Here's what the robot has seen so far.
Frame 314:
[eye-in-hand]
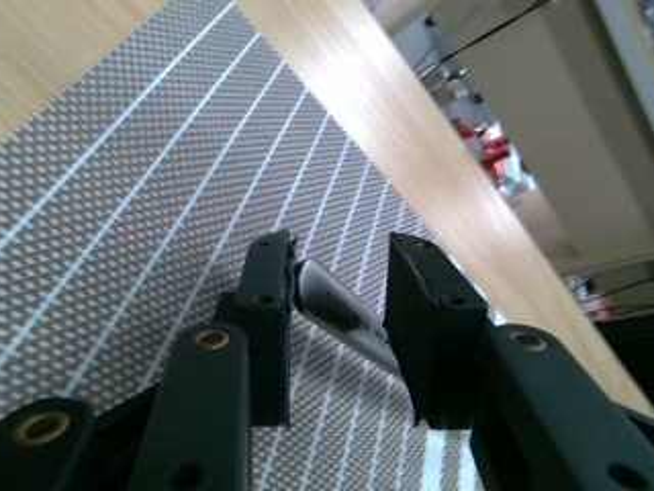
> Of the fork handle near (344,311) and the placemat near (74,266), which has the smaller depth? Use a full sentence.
When the fork handle near (344,311) and the placemat near (74,266) are compared by distance to the camera, the closer is the placemat.
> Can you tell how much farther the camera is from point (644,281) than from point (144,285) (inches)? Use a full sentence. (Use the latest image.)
Point (644,281) sits deeper in the scene than point (144,285), by 64.1 inches.
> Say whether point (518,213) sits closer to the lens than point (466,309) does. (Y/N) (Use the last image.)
N.
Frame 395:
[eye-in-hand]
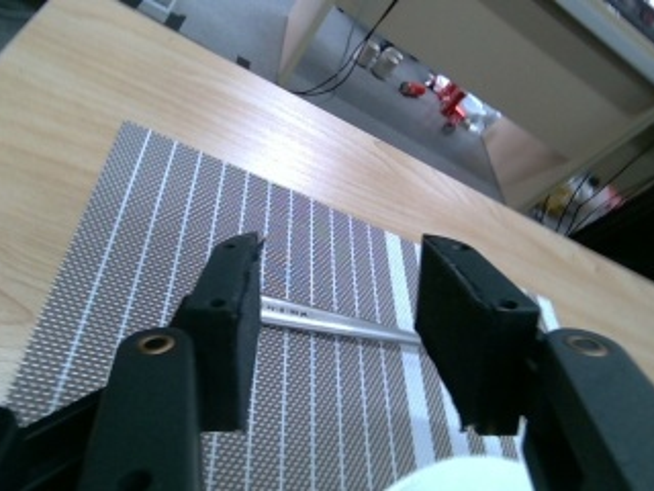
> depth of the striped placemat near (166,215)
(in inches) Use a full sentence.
From the look of it, the striped placemat near (166,215) is 7.4 inches from the camera.
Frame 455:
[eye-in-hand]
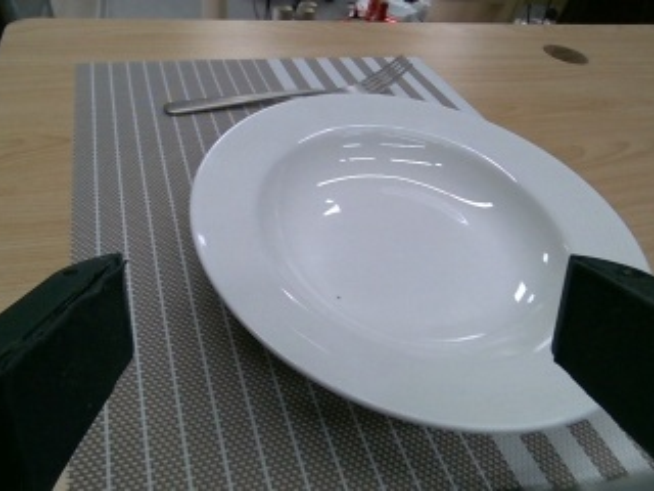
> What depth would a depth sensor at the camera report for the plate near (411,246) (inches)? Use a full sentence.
The plate near (411,246) appears at a camera distance of 9.3 inches.
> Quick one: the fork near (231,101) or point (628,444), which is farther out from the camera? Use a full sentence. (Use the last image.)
From the camera's viewpoint, the farther of point (628,444) and the fork near (231,101) is the fork near (231,101).
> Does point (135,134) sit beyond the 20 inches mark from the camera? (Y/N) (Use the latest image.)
N.
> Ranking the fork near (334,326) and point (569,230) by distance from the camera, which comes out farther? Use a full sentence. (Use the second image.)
Of the fork near (334,326) and point (569,230), the camera is farther from point (569,230).
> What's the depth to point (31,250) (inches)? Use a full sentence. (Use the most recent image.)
The z-distance from the camera to point (31,250) is 8.1 inches.
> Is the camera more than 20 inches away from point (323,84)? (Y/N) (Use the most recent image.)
N.
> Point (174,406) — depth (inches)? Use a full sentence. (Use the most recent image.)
Along the camera's viewing axis, point (174,406) is 6.6 inches out.
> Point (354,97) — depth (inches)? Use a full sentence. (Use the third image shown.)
From the look of it, point (354,97) is 10.9 inches from the camera.
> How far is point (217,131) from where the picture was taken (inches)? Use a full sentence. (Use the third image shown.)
Point (217,131) lies at roughly 11.6 inches from the camera.
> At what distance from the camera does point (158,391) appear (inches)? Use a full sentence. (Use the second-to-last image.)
The distance from the camera to point (158,391) is 2.2 inches.
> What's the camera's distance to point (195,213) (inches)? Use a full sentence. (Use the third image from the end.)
Point (195,213) lies at roughly 4.5 inches from the camera.
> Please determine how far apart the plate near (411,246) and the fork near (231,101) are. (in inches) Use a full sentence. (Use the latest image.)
The estimated distance from the fork near (231,101) to the plate near (411,246) is 6.8 inches.
